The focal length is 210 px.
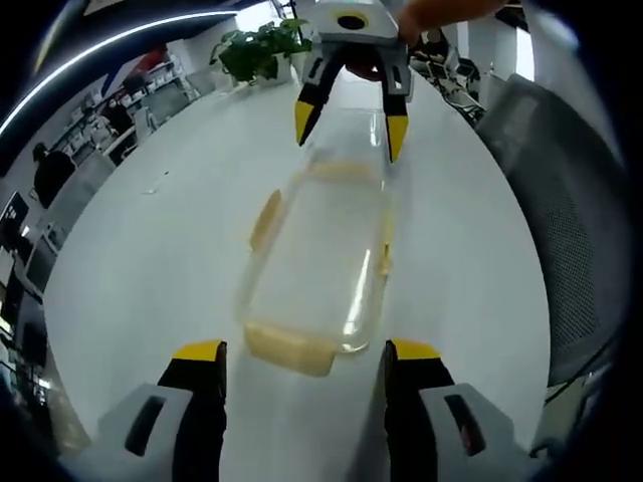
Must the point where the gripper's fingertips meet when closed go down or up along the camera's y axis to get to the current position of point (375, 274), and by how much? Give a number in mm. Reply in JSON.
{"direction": "up", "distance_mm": 26}

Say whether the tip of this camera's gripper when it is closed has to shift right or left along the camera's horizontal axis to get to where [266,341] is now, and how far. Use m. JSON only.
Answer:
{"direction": "left", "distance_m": 0.035}

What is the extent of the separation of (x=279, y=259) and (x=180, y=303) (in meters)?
0.114

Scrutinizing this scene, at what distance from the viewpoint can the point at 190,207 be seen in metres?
0.260

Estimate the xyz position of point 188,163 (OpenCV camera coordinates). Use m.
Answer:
(-0.259, -0.163, 0.353)

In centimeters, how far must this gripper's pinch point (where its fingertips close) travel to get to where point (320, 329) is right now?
2.6

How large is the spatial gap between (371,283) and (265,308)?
0.086m

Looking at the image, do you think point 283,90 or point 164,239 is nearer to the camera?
point 164,239

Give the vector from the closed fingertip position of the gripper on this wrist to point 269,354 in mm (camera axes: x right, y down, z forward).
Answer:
(-32, 32, 15)

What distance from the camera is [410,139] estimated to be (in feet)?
0.890

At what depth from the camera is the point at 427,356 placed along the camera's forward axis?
0.275ft

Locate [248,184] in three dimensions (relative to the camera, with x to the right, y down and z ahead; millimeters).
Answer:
(-88, -77, 260)

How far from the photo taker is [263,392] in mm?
124

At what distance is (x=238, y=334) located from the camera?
0.497ft

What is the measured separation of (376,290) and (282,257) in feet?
0.279

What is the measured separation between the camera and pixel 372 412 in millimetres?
105

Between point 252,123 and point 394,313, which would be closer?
point 394,313

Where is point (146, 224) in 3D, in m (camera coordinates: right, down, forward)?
(-0.279, -0.031, 0.266)

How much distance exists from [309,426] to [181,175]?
16.61 inches

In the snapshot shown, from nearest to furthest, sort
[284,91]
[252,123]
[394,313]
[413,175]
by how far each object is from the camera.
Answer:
[394,313] → [413,175] → [252,123] → [284,91]

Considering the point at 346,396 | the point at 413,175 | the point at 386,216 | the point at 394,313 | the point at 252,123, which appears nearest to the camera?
the point at 346,396

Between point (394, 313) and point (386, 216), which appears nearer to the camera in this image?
point (394, 313)

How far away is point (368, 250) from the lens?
0.581 ft

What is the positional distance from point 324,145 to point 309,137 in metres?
0.039

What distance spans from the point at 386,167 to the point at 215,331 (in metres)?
0.253

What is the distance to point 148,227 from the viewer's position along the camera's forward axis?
0.854ft

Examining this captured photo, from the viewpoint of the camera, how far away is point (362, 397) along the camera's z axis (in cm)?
11.3
